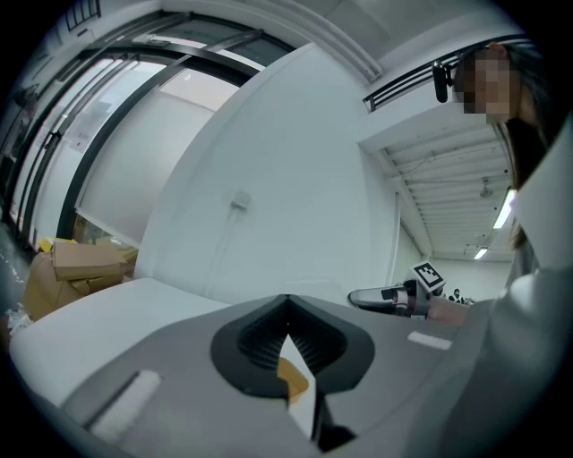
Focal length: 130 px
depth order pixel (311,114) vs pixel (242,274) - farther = pixel (311,114)
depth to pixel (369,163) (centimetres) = 129.0
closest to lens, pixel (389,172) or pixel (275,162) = pixel (275,162)
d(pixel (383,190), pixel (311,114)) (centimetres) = 120.5
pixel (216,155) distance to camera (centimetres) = 61.6
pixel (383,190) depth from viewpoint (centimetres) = 140.7
